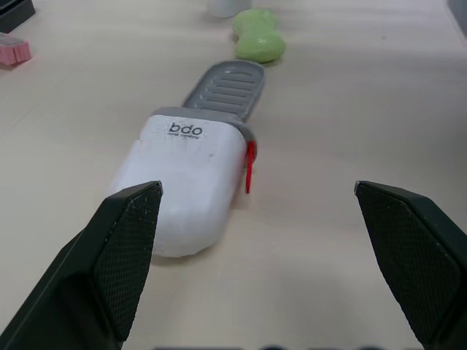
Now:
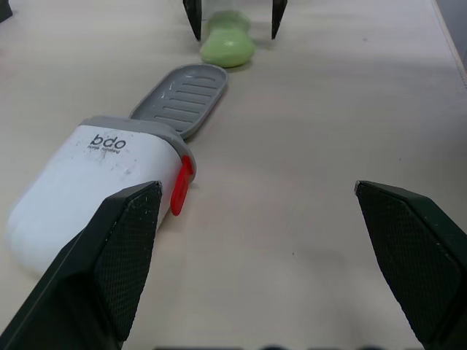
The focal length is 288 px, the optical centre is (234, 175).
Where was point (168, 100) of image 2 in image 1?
[211, 93]
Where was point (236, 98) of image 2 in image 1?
[274, 92]
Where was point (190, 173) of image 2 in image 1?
[253, 157]
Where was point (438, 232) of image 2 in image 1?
on the gripper
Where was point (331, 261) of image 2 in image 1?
hidden
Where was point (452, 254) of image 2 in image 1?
on the gripper
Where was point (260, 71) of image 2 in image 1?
[290, 66]
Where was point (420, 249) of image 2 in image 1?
on the gripper
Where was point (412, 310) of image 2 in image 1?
on the gripper
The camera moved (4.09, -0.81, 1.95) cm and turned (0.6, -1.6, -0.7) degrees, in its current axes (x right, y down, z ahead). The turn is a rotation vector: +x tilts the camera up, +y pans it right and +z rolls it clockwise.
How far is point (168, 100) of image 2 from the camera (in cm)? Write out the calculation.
In image 1: (211, 93)
Lens distortion: small
Without the rotation = (211, 93) rotated by (-0.6, 1.6, 0.7) degrees = (220, 96)
Disparity in x = 220 - 168 = 52 px
Pixels from centre = 220 - 234 = -14 px
Depth = (focal length * move right - pixels from centre * move ahead) / disparity = (288 * 4.09 - (-14) * 1.95) / 52 = (1177.92 - (-27.3)) / 52 = 1205.22 / 52 = 23.2 cm
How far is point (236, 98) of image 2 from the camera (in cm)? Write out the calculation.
In image 1: (274, 92)
Lens distortion: small
Without the rotation = (274, 92) rotated by (-0.6, 1.6, 0.7) degrees = (283, 95)
Disparity in x = 283 - 236 = 47 px
Pixels from centre = 283 - 234 = 49 px
Depth = (focal length * move right - pixels from centre * move ahead) / disparity = (288 * 4.09 - 49 * 1.95) / 47 = (1177.92 - 95.55) / 47 = 1082.37 / 47 = 23.0 cm
